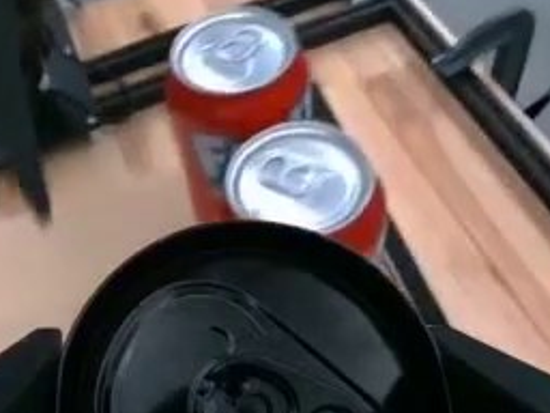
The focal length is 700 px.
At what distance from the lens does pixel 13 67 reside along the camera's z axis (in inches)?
7.19

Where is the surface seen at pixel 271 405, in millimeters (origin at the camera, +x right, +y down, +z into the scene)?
(-1, 26, 90)

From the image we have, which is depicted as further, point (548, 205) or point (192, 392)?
point (548, 205)

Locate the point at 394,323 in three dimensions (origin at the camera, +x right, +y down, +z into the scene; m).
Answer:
(0.016, 0.016, 0.100)

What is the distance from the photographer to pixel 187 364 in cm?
9.4

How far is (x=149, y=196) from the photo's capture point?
0.420 m

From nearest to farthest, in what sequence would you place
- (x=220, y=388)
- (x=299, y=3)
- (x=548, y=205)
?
(x=220, y=388) → (x=548, y=205) → (x=299, y=3)

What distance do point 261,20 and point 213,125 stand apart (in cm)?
5.4

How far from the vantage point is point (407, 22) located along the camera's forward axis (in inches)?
27.62

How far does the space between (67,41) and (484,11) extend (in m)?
1.522

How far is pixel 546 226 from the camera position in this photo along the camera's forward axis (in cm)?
56.6

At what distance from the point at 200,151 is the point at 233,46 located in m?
0.050

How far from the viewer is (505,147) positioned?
60.3 centimetres

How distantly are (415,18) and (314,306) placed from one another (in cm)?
64.2

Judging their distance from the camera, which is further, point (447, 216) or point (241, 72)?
point (447, 216)

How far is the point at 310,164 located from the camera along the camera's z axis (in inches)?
10.60

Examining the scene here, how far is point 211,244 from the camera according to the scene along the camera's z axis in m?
0.102

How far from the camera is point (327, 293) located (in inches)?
3.98

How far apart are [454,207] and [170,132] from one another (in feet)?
0.843

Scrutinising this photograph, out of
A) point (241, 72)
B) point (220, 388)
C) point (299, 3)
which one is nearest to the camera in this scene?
point (220, 388)

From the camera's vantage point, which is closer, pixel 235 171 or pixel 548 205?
pixel 235 171

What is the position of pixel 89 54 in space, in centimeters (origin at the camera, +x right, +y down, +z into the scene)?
(-19.3, -15.7, 70.5)

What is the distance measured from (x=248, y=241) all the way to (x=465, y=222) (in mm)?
493
